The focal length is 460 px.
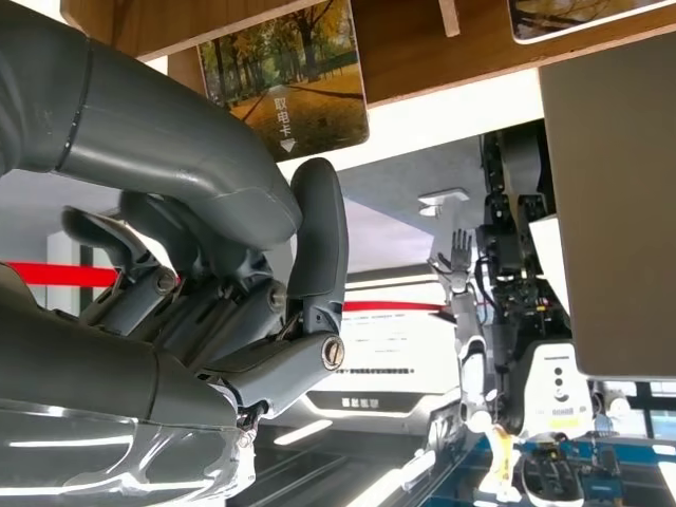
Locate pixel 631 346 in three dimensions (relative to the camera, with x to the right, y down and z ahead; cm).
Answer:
(12.2, 3.9, 20.0)

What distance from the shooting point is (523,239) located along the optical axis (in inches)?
82.12

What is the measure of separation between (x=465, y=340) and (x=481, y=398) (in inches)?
9.47

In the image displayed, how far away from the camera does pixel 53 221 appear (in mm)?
3425

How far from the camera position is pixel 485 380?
193.3 cm

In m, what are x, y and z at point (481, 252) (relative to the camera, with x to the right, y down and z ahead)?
(0.635, -0.002, 2.100)

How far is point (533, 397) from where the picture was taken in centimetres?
186.7

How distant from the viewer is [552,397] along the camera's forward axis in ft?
6.116

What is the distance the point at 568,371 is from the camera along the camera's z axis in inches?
74.14

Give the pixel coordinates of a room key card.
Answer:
(284, 75)

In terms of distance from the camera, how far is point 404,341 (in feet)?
25.713

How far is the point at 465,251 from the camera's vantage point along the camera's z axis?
6.795ft

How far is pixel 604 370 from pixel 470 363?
184.6cm
